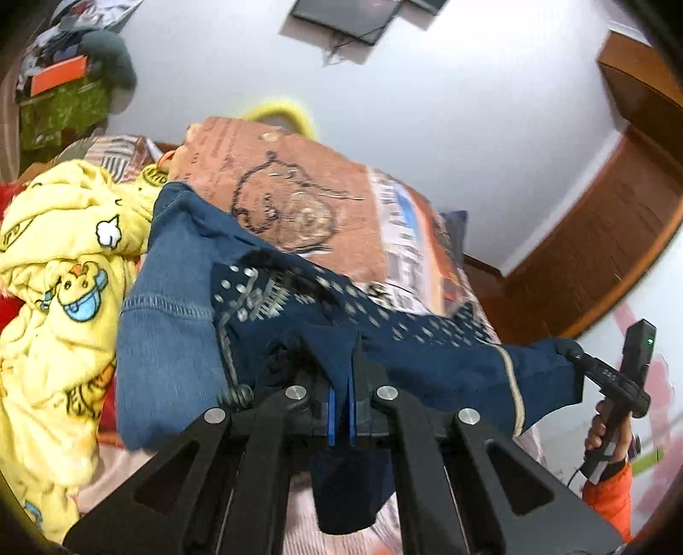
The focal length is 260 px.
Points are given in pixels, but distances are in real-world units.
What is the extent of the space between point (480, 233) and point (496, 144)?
0.742m

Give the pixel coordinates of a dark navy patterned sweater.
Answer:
(431, 363)

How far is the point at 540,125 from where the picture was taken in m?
1.092

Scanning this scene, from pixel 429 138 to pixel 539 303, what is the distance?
5.065ft

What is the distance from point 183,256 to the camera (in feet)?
0.753

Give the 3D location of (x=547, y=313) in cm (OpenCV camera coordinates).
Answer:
(161.5, 29.5, 157.3)

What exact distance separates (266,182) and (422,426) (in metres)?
0.433

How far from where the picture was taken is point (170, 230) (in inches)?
9.31

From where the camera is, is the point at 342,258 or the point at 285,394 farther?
the point at 342,258

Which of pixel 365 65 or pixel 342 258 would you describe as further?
pixel 365 65

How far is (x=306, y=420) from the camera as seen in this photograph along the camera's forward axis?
0.231 ft

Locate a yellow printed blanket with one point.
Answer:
[56,278]

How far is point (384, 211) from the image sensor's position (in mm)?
570

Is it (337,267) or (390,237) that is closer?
(337,267)

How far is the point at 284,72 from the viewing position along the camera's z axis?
2.979 ft

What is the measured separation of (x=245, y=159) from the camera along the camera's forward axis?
396 mm

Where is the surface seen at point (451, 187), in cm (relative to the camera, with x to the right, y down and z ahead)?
(68.2, -55.2, 146.7)

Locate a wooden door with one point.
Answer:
(619, 239)

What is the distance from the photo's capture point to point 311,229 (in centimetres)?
48.3

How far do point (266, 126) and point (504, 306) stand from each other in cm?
217.1
